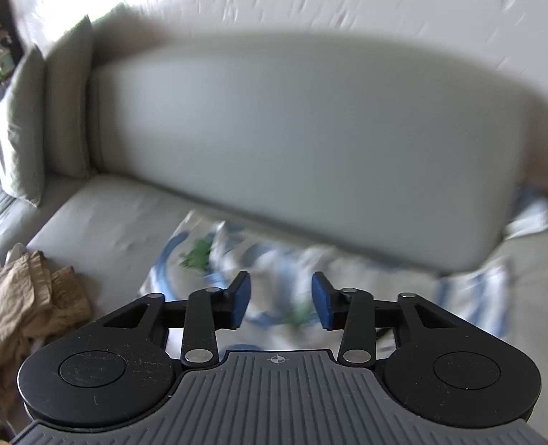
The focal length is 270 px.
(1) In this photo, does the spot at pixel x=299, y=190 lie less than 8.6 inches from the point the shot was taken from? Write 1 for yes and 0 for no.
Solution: 0
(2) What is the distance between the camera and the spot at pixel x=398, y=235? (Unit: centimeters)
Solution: Maybe 28.5 centimeters.
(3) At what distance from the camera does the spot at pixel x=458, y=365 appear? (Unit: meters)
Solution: It's roughly 0.046 meters from the lens.
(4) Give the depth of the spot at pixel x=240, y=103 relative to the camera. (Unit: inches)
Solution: About 12.8 inches.
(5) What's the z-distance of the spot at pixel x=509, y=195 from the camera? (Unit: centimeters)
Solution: The camera is 20.0 centimeters from the spot at pixel x=509, y=195.
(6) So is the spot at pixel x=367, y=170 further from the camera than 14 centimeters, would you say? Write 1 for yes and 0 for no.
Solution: 1
